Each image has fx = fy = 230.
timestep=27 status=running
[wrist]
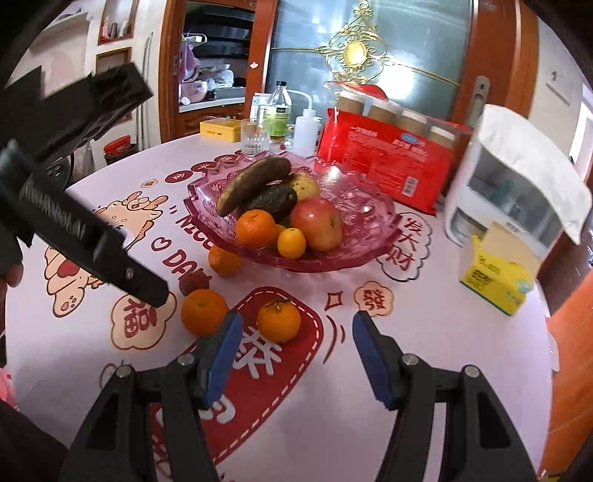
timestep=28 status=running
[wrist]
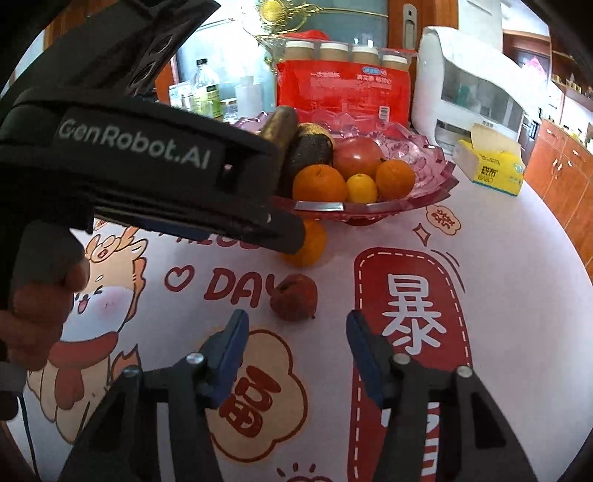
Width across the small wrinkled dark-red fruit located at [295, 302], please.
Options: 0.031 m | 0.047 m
0.031 m
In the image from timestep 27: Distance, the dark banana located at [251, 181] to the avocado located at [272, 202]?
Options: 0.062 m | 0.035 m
0.035 m
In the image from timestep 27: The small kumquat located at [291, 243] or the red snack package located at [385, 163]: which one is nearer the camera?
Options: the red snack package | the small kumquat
the small kumquat
